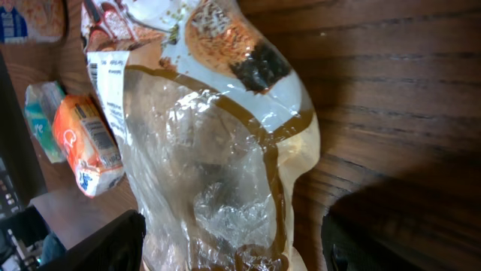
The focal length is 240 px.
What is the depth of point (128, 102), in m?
0.098
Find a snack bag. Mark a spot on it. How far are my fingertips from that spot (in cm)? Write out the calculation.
Where the fingertips would meet: at (237, 224), depth ~ 9.5 cm
Snack bag: at (84, 139), depth ~ 18.6 cm
Forward = object depth - fingertip depth = 18.6 - 9.5 = 9.1 cm
Right of the fingertips ~ -11.8 cm
Down from the fingertips ~ -3.1 cm
Total distance = sqrt(forward**2 + right**2 + down**2) = sqrt(9.1**2 + (-11.8)**2 + (-3.1)**2) = 15.2 cm
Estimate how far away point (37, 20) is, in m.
0.178
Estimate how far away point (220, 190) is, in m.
0.094
